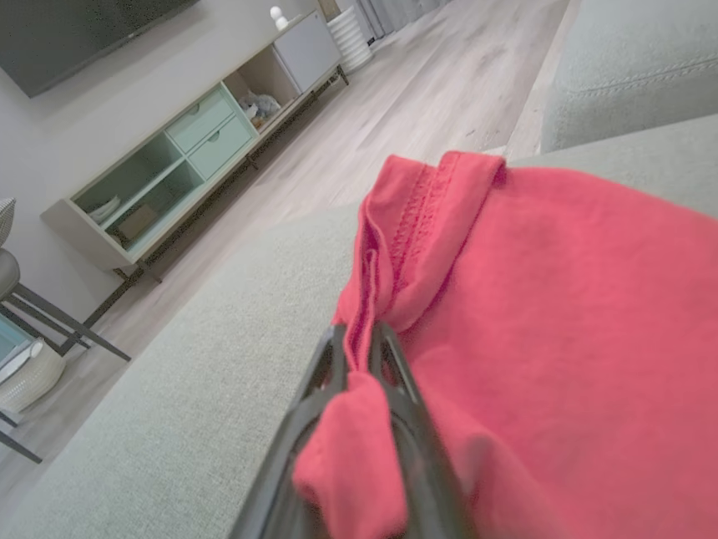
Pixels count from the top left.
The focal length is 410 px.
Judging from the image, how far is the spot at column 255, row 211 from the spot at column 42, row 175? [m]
0.96 m
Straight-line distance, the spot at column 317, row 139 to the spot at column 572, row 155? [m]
2.06 m
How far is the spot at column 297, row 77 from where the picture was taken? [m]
2.51 m
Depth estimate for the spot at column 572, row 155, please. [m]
0.28 m
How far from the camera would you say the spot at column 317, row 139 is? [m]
2.22 m
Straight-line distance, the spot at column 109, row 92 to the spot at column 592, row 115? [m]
2.31 m
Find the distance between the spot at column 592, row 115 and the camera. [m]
0.42 m
